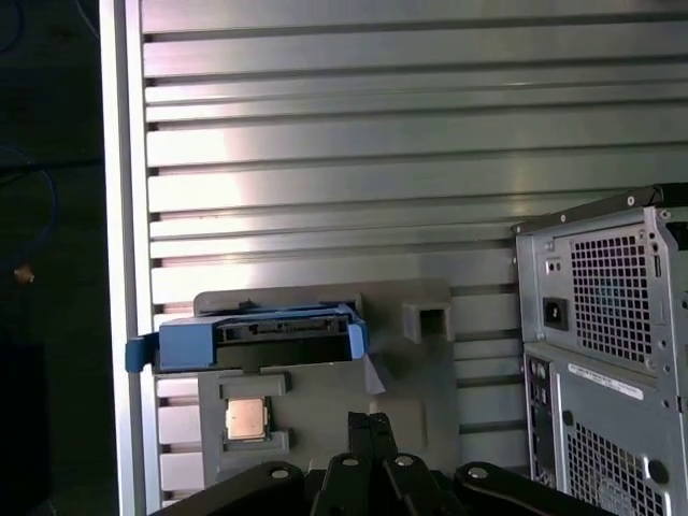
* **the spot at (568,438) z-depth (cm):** 30
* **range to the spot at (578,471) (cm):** 28
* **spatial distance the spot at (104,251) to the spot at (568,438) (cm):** 119
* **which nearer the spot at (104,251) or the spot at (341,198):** spot at (341,198)
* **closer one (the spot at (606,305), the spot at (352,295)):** spot at (606,305)
